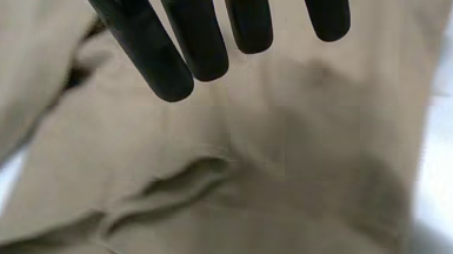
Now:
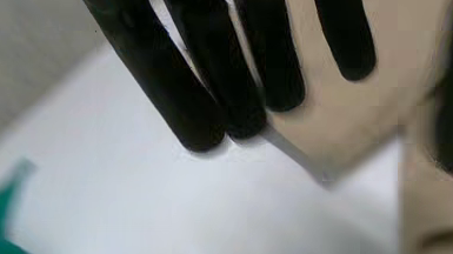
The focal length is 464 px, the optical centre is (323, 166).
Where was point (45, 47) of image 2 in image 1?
out of view
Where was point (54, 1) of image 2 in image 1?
out of view
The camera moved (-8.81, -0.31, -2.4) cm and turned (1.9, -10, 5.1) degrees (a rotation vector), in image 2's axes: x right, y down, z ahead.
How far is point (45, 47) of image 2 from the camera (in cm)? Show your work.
Match in image 1: out of view, so can't triangulate
Estimated depth ≈ 63.5 cm
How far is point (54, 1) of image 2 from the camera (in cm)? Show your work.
Match in image 1: out of view, so can't triangulate
Estimated depth ≈ 62.3 cm
